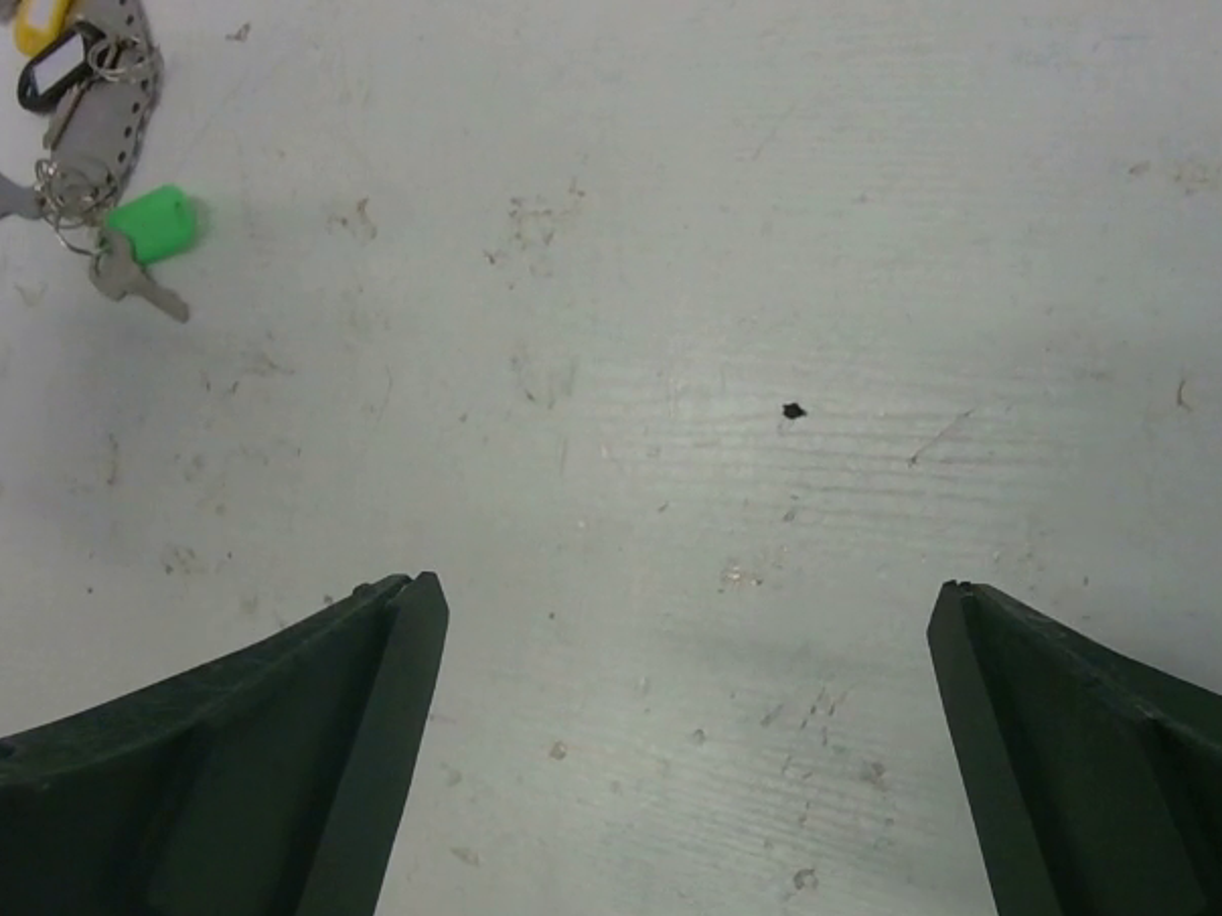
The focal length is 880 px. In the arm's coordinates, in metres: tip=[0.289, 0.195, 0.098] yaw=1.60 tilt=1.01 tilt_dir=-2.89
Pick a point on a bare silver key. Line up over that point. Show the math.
Bare silver key: at (120, 278)
Going straight down, the gripper lands at: (805, 584)
Error right in the image ≈ -0.260 m
Error up in the image ≈ 0.112 m
Image right, in the arm's axes = (cos(yaw), sin(yaw)) = (cos(1.60), sin(1.60)) = (-0.029, 1.000)
Image up, in the arm's axes = (-sin(yaw), cos(yaw)) = (-1.000, -0.029)
Move = error right · image right + error up · image up = -0.260 · (-0.029, 1.000) + 0.112 · (-1.000, -0.029) = (-0.104, -0.263) m
Target = tip + move = (0.289, 0.195) + (-0.104, -0.263) = (0.185, -0.068) m
Length of the move = √((-0.104)² + (-0.263)²) = 0.283 m
Lined up to begin with (within 0.02 m)? 0.283 ≥ 0.02, so no
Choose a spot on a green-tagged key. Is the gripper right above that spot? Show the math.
Green-tagged key: at (157, 217)
Going straight down, the gripper lands at: (805, 584)
Error right in the image ≈ -0.235 m
Error up in the image ≈ 0.129 m
Image right, in the arm's axes = (cos(yaw), sin(yaw)) = (cos(1.60), sin(1.60)) = (-0.029, 1.000)
Image up, in the arm's axes = (-sin(yaw), cos(yaw)) = (-1.000, -0.029)
Move = error right · image right + error up · image up = -0.235 · (-0.029, 1.000) + 0.129 · (-1.000, -0.029) = (-0.122, -0.239) m
Target = tip + move = (0.289, 0.195) + (-0.122, -0.239) = (0.167, -0.044) m
Length of the move = √((-0.122)² + (-0.239)²) = 0.268 m
Lined up (within 0.02 m)? 0.268 ≥ 0.02, so no
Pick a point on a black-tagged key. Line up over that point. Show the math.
Black-tagged key: at (55, 69)
Going straight down, the gripper lands at: (805, 584)
Error right in the image ≈ -0.299 m
Error up in the image ≈ 0.200 m
Image right, in the arm's axes = (cos(yaw), sin(yaw)) = (cos(1.60), sin(1.60)) = (-0.029, 1.000)
Image up, in the arm's axes = (-sin(yaw), cos(yaw)) = (-1.000, -0.029)
Move = error right · image right + error up · image up = -0.299 · (-0.029, 1.000) + 0.200 · (-1.000, -0.029) = (-0.191, -0.305) m
Target = tip + move = (0.289, 0.195) + (-0.191, -0.305) = (0.098, -0.110) m
Length of the move = √((-0.191)² + (-0.305)²) = 0.360 m
Lined up to begin with (within 0.02 m)? 0.360 ≥ 0.02, so no
